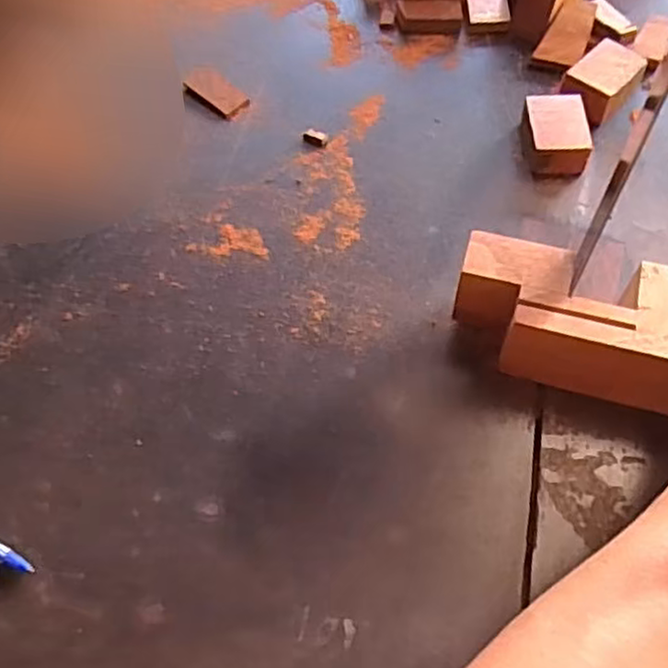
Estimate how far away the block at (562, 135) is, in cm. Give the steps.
Endpoints: (557, 94), (557, 177)
Actual size ≈ 5.4 cm
Size in the image = 177 − 94 = 83 px
Focal length ≈ 680 px
Distance = focal length × actual size ÷ size in the image = 680 × 5.4 ÷ 83 = 44.2 cm
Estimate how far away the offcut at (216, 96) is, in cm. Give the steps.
Endpoints: (189, 73), (240, 110)
Actual size ≈ 4.6 cm
Size in the image = √((240 − 189)² + (110 − 73)²) = 63 px
Distance = focal length × actual size ÷ size in the image = 680 × 4.6 ÷ 63 = 49.7 cm
